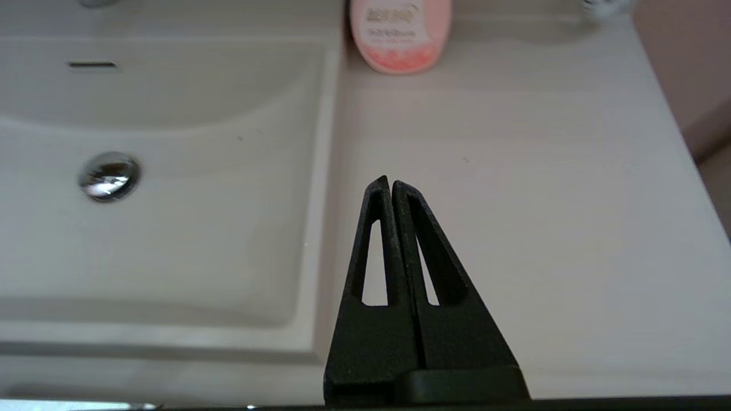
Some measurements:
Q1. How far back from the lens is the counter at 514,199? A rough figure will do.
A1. Maybe 356 millimeters.

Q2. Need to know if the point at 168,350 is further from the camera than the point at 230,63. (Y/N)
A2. N

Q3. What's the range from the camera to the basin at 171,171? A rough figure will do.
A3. The depth is 453 millimeters.

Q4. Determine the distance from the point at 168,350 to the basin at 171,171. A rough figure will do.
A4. I get 259 millimeters.

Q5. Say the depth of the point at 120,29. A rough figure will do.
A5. It's 425 millimeters away.

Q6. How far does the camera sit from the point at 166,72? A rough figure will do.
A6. Estimated at 432 millimeters.

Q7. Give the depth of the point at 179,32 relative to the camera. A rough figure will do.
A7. Depth: 414 millimeters.

